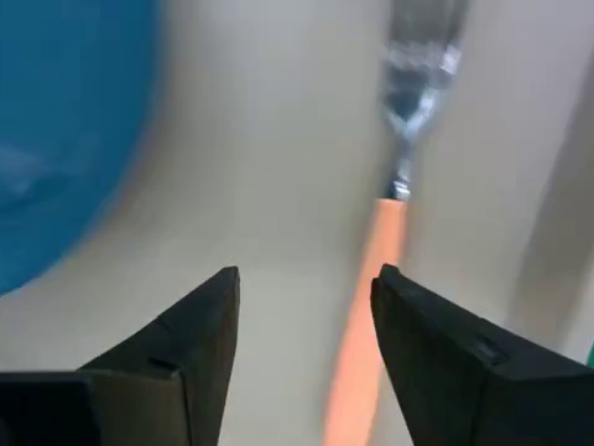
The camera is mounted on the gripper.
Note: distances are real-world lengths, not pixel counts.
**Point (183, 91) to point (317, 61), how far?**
Roughly 64 mm.

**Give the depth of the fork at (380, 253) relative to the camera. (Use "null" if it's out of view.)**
Roughly 171 mm.

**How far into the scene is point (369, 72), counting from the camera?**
Roughly 169 mm.

